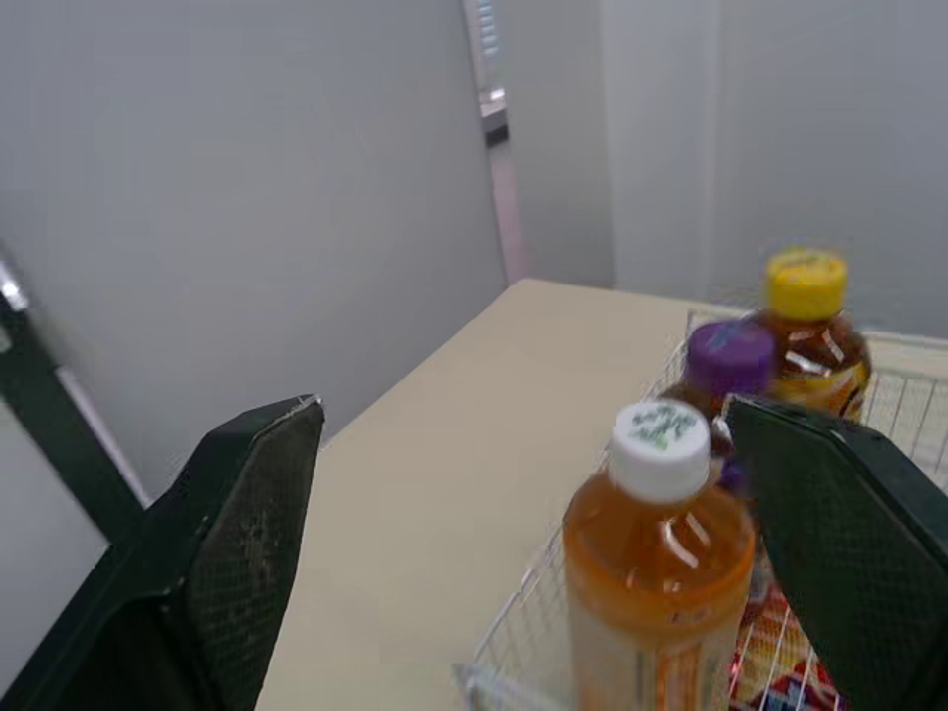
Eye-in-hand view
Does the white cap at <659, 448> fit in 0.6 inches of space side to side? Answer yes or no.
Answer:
no
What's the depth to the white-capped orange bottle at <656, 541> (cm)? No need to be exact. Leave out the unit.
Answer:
18
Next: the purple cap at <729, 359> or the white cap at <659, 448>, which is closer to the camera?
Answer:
white cap
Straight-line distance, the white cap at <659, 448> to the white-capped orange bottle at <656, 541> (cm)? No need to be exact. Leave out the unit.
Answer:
3
